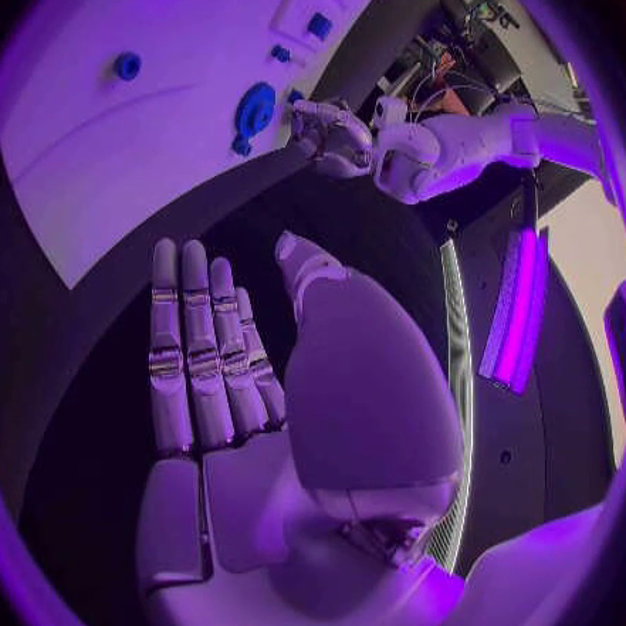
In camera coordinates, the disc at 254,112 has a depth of 0.17 meters.
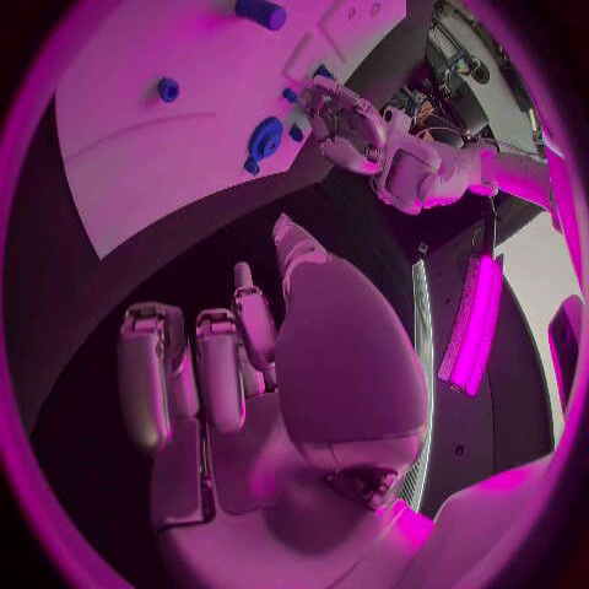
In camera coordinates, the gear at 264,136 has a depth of 0.19 meters.
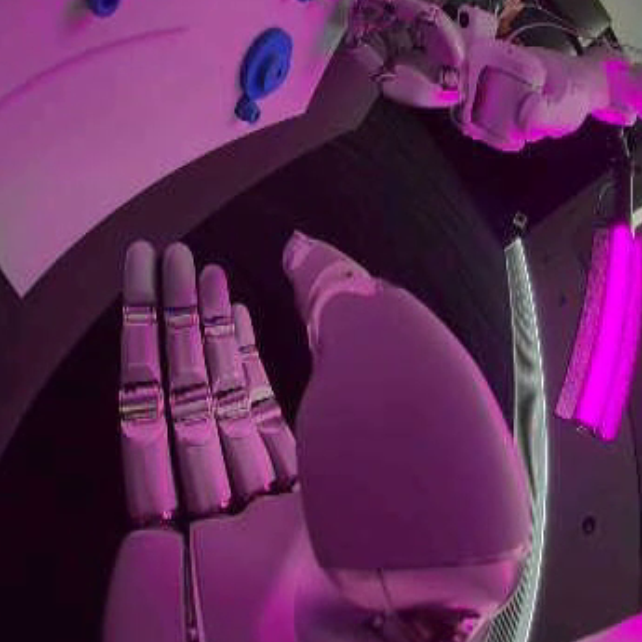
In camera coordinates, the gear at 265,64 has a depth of 0.18 meters.
